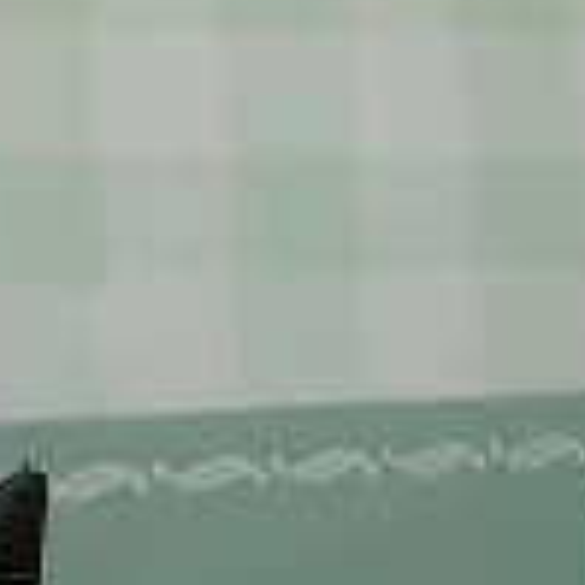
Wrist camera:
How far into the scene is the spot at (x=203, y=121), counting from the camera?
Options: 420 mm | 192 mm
420 mm
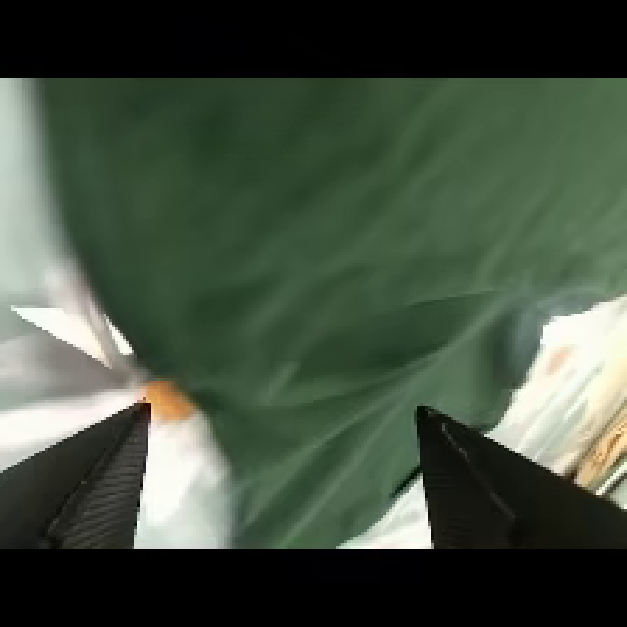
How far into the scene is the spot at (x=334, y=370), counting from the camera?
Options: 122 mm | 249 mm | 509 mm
249 mm
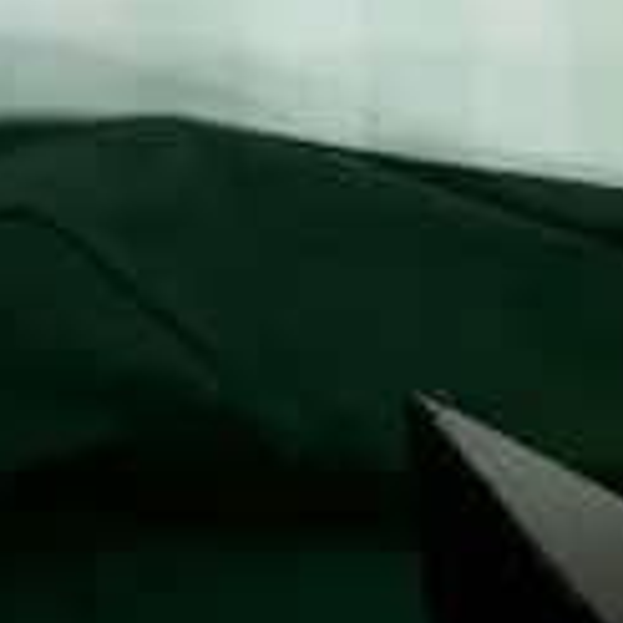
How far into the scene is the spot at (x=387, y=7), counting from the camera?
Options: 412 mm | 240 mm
412 mm
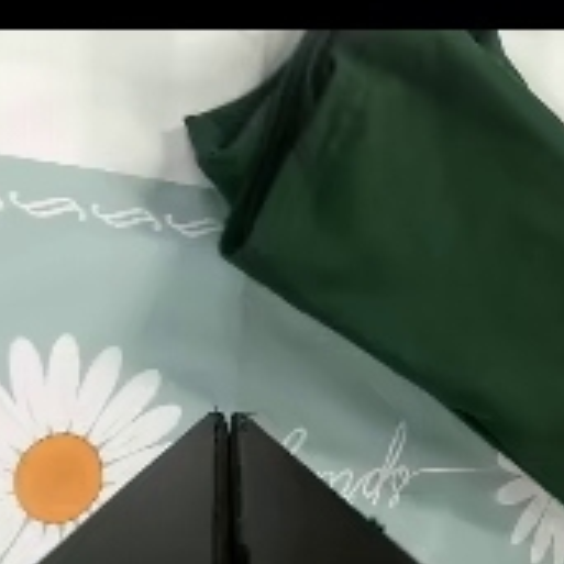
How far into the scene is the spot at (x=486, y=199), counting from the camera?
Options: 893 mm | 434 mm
434 mm
